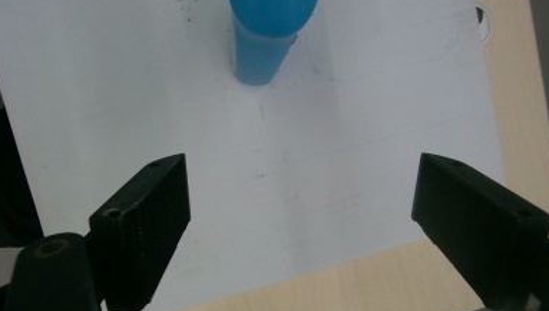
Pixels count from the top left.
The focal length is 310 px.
Operator: how far is it the surface at [528, 161] to the surface at [468, 293]
Use cm.
Robot: Roughly 18.0 cm.
Operator: how far apart the surface at [53, 27] and the surface at [396, 103]
Use cm.
Robot: Roughly 35.4 cm.
Operator: Which one's further back, the surface at [528, 161] or the surface at [275, 235]?
Robot: The surface at [528, 161].
Operator: depth from camera for the surface at [330, 192]
Use cm.
Robot: Roughly 34.0 cm.
Operator: Could you check which is nearer to the camera, the surface at [468, 293] or the surface at [53, 27]?
Robot: The surface at [53, 27].
Operator: how far is the surface at [275, 235] from the surface at [330, 192] in real life
Use cm.
Robot: Roughly 7.5 cm.
